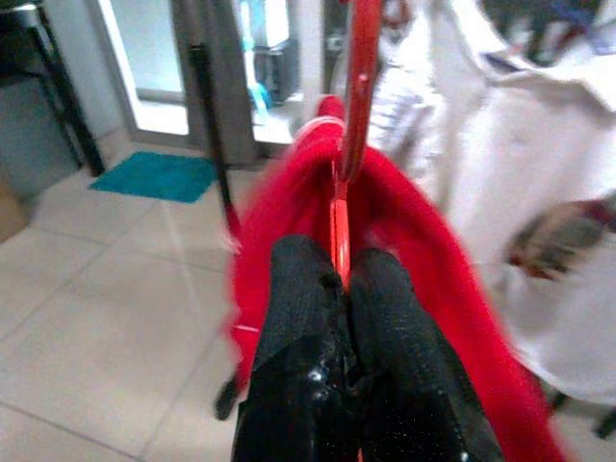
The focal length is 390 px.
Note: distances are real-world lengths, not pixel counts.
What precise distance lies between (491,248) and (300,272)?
46.5 cm

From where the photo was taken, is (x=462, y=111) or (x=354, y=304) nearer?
(x=354, y=304)

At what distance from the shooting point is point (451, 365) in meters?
0.06

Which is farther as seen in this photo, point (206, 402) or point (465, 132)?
point (206, 402)

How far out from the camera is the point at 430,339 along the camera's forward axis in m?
0.06

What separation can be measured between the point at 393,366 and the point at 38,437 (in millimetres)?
1072

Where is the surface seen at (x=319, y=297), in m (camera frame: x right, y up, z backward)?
(0.002, -0.013, -0.068)

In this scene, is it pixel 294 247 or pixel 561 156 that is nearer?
pixel 294 247

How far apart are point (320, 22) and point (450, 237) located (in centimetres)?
102.4

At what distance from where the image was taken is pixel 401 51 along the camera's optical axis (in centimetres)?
36.3

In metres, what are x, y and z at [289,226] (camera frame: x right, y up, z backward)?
(-0.006, -0.001, -0.128)

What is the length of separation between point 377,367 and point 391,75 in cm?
35.1

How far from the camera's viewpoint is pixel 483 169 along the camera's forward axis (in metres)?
0.45

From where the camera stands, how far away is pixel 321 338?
0.198 feet

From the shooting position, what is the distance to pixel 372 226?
126mm

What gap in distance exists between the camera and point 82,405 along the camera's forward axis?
891 millimetres

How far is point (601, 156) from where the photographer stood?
34.1 centimetres

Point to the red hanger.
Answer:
(352, 125)
